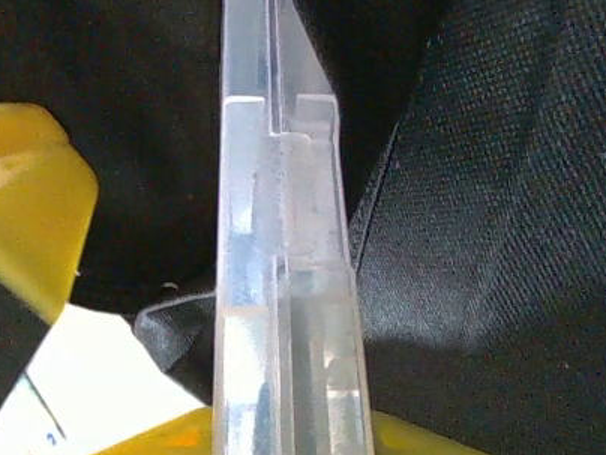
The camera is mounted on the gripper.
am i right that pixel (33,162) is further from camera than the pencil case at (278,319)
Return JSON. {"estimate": true}
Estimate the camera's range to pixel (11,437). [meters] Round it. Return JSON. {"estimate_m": 0.68}
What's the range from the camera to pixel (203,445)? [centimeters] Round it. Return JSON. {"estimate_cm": 8}
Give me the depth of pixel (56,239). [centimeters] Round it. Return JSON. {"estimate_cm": 14}
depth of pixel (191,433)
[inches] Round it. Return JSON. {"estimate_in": 3}
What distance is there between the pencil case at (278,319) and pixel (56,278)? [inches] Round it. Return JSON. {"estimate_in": 4}
